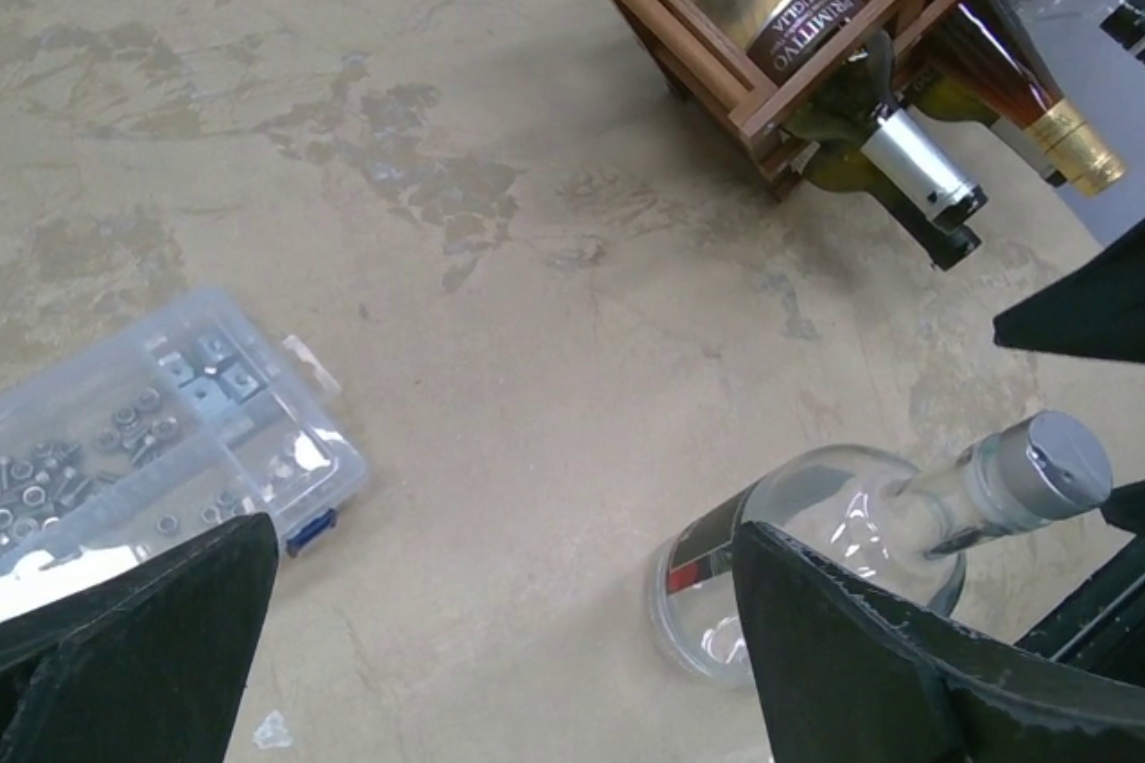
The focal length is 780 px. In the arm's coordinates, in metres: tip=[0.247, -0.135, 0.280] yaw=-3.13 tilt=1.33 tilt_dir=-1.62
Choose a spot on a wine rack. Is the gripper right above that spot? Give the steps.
Wine rack: at (707, 69)
Spot straight below the gripper: (391, 700)
Error right in the picture ~ 0.120 m
Error up in the picture ~ 0.289 m
Picture right, in the arm's axes = (cos(yaw), sin(yaw)) = (cos(-3.13), sin(-3.13)) = (-1.000, -0.012)
Picture up, in the arm's axes = (-sin(yaw), cos(yaw)) = (0.012, -1.000)
Move = error right * picture right + error up * picture up = 0.120 * (-1.000, -0.012) + 0.289 * (0.012, -1.000) = (-0.117, -0.290) m
New position = tip + move = (0.247, -0.135) + (-0.117, -0.290) = (0.130, -0.425) m
Length of the move = sqrt((-0.117)**2 + (-0.290)**2) = 0.313 m
Lined up (within 0.02 m)? 0.313 >= 0.02, so no
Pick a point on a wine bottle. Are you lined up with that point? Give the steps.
Wine bottle: at (776, 8)
Spot straight below the gripper: (391, 700)
Error right in the picture ~ 0.157 m
Error up in the picture ~ 0.328 m
Picture right, in the arm's axes = (cos(yaw), sin(yaw)) = (cos(-3.13), sin(-3.13)) = (-1.000, -0.012)
Picture up, in the arm's axes = (-sin(yaw), cos(yaw)) = (0.012, -1.000)
Move = error right * picture right + error up * picture up = 0.157 * (-1.000, -0.012) + 0.328 * (0.012, -1.000) = (-0.153, -0.330) m
New position = tip + move = (0.247, -0.135) + (-0.153, -0.330) = (0.094, -0.465) m
Length of the move = sqrt((-0.153)**2 + (-0.330)**2) = 0.364 m
Lined up (within 0.02 m)? 0.364 >= 0.02, so no
